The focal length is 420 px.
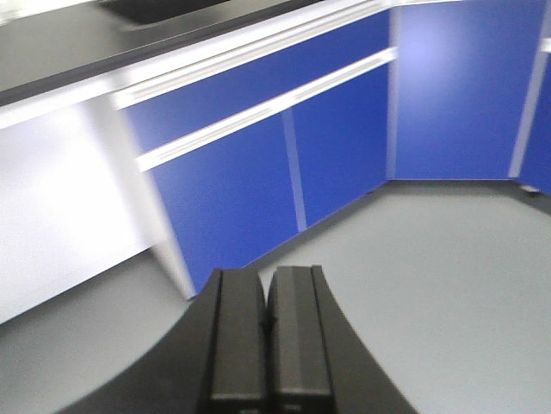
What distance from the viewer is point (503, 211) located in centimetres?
135.9

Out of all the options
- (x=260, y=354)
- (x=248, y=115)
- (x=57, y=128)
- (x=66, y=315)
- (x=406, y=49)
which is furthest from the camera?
(x=66, y=315)

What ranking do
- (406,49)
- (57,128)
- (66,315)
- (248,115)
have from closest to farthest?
(248,115)
(57,128)
(406,49)
(66,315)

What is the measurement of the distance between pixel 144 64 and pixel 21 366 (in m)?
0.931

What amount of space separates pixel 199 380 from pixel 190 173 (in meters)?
0.914

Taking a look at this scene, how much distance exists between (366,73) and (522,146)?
21.49 inches

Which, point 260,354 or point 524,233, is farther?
point 524,233

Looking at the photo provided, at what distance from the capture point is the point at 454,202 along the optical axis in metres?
1.430

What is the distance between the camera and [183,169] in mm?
955

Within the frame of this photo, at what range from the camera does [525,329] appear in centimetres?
103.9

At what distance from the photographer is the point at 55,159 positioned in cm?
112.6

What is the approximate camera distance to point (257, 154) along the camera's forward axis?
1.059 meters

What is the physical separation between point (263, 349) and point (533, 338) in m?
1.179

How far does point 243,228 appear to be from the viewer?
3.715 ft

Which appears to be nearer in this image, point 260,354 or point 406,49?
point 260,354

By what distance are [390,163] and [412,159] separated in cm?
7.2

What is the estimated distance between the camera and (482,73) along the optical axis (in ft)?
3.895

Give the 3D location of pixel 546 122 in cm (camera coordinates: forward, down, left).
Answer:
(115.0, -17.9, -75.7)

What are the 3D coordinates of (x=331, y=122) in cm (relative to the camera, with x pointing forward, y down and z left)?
(116.3, -18.2, -18.1)

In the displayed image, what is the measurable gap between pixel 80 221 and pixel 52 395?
1.516ft

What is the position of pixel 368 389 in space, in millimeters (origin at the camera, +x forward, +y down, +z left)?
(73, 34, -18)

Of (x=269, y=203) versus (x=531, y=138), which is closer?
(x=269, y=203)

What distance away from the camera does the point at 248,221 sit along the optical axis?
113.0cm
